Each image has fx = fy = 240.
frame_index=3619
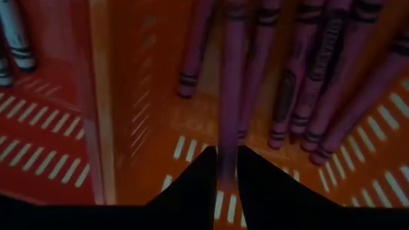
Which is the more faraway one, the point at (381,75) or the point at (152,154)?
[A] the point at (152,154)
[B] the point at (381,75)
A
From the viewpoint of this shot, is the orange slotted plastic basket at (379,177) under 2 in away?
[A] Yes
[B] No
B
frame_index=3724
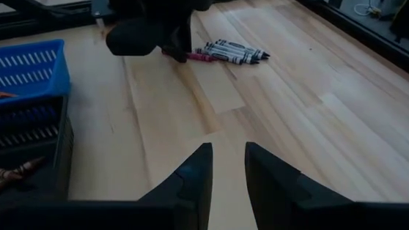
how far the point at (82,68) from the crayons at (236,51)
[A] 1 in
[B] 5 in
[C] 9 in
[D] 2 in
C
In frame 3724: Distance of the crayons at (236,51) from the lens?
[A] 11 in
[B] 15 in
B
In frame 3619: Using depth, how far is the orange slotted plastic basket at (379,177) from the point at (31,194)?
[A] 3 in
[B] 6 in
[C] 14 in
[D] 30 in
B
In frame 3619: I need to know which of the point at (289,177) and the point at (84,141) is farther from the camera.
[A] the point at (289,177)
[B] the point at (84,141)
B
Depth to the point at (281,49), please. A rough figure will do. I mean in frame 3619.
4 in
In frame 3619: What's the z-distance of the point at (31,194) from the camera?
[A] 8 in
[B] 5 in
B
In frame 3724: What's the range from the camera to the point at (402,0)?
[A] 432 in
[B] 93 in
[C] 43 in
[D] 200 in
B
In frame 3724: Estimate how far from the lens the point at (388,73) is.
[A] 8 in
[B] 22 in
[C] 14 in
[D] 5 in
C
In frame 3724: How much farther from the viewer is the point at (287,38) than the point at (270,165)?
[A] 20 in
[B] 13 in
B
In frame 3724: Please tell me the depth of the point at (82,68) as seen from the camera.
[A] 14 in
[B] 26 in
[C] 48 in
A
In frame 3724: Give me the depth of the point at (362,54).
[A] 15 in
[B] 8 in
A
